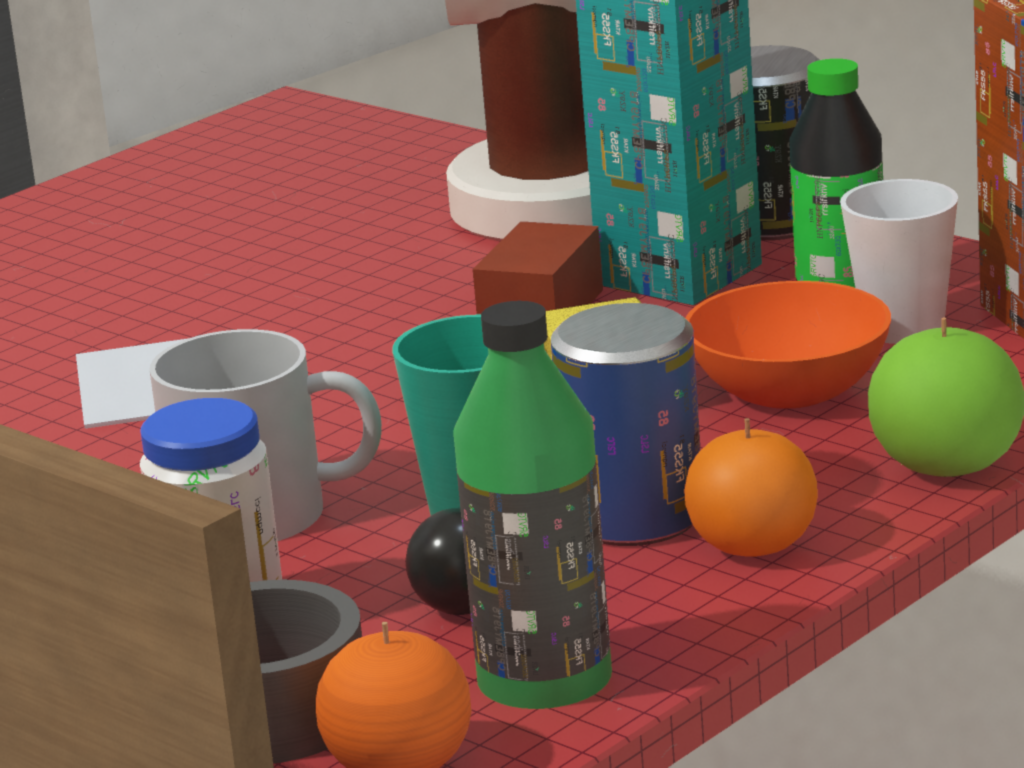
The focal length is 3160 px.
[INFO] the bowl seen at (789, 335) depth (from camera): 6 feet
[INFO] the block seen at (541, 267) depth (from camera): 6 feet
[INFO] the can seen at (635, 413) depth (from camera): 5 feet
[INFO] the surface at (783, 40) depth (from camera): 15 feet
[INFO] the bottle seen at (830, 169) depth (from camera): 6 feet
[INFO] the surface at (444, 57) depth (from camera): 15 feet
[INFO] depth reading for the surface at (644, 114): 6 feet
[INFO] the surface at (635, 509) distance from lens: 5 feet
